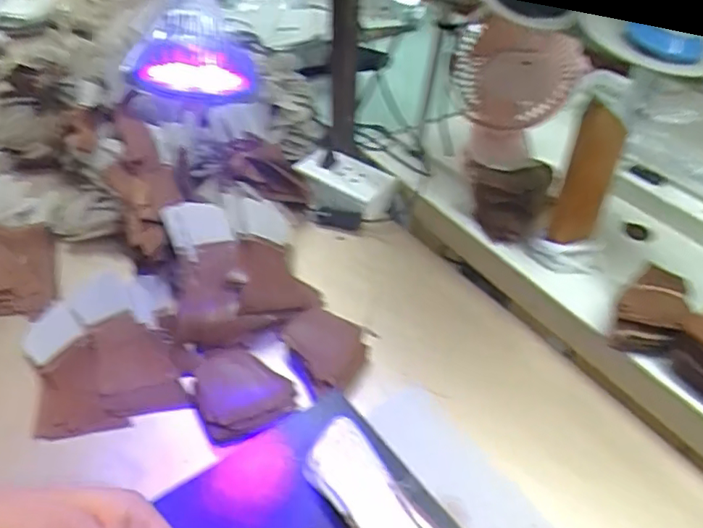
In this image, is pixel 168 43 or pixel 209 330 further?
pixel 209 330

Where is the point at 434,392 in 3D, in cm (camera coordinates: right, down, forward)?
(7.8, 12.1, 52.1)

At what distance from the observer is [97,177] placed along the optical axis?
2.207 ft

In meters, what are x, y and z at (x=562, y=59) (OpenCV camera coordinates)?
(0.245, -0.239, 0.648)

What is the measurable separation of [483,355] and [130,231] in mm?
398

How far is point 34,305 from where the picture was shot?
1.897ft

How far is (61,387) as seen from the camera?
1.659 ft

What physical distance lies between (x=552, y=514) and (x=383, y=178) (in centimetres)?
42.9

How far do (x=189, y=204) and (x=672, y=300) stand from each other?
0.481 m

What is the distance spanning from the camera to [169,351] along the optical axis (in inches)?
20.98

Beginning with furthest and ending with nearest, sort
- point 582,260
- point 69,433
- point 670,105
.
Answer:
1. point 670,105
2. point 582,260
3. point 69,433

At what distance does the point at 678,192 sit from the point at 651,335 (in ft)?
0.901

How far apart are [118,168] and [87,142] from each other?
6.0cm

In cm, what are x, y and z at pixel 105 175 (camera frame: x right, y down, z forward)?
(-29.5, -10.6, 66.6)

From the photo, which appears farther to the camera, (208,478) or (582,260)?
(582,260)

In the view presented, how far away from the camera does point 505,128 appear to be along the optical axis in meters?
0.751

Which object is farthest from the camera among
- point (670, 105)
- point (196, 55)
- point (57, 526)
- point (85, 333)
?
point (670, 105)

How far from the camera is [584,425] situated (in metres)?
0.500

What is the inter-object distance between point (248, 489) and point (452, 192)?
469 mm

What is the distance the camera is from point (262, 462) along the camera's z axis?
0.438m

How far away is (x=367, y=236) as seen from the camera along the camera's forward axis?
686 mm

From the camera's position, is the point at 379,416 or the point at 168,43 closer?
the point at 168,43

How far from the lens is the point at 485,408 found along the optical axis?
0.510 m
